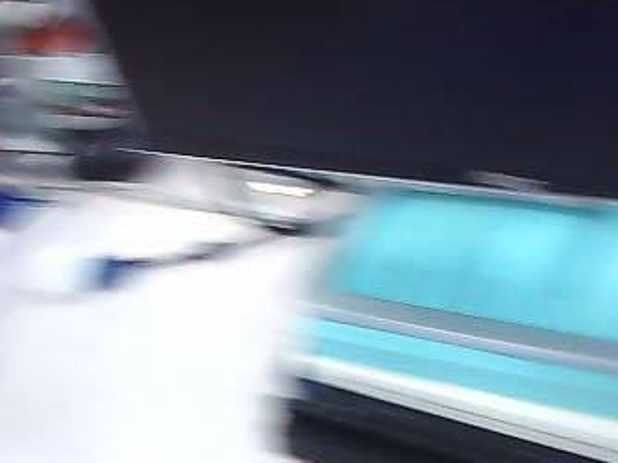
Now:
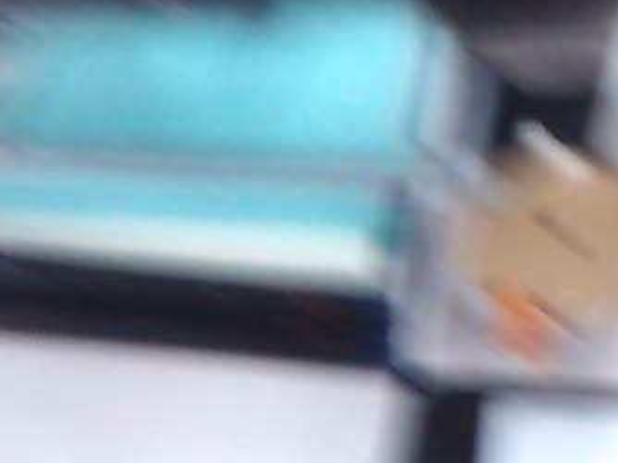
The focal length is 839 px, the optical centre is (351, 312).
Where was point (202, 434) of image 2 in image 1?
out of view
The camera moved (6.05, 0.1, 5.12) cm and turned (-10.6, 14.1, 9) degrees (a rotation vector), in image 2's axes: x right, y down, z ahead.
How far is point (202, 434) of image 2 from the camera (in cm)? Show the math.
Match in image 1: out of view, so can't triangulate
Estimated depth ≈ 47.3 cm
